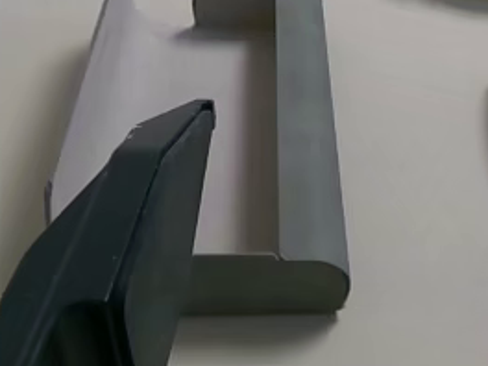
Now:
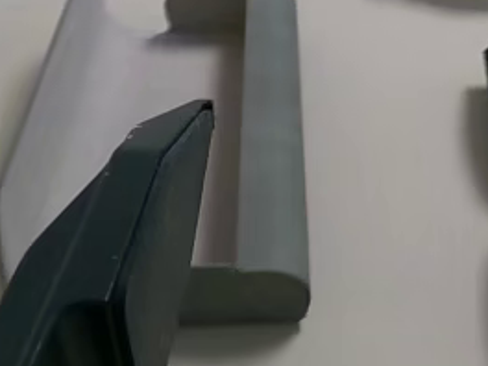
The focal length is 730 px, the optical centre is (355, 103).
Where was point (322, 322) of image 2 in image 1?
[359, 314]
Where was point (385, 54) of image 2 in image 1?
[408, 53]
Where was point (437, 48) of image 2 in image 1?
[459, 49]
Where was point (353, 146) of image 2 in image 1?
[381, 143]
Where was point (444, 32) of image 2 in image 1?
[465, 33]
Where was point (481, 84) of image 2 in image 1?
out of view
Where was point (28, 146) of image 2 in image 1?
[74, 134]
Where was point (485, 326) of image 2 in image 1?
out of view
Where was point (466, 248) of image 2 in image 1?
out of view
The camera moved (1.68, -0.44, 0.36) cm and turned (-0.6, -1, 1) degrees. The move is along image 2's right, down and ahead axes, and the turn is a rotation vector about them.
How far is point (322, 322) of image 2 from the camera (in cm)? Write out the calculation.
Match in image 1: (359, 314)
Lens distortion: small
Corrected for the turn = (359, 314) rotated by (0.6, 1, -1) degrees = (375, 306)
Shift in x = 375 − 322 = 53 px
Pixels from centre = 375 − 355 = 20 px
Depth = (focal length × move right − pixels from centre × move ahead) / shift = (730 × 1.68 − 20 × 0.36) / 53 = (1226.4 − 7.2) / 53 = 1219.2 / 53 = 23.0 cm
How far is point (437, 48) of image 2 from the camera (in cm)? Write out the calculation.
Match in image 1: (459, 49)
Lens distortion: small
Corrected for the turn = (459, 49) rotated by (0.6, 1, -1) degrees = (471, 39)
Shift in x = 471 − 437 = 34 px
Pixels from centre = 471 − 355 = 116 px
Depth = (focal length × move right − pixels from centre × move ahead) / shift = (730 × 1.68 − 116 × 0.36) / 34 = (1226.4 − 41.76) / 34 = 1184.64 / 34 = 34.8 cm
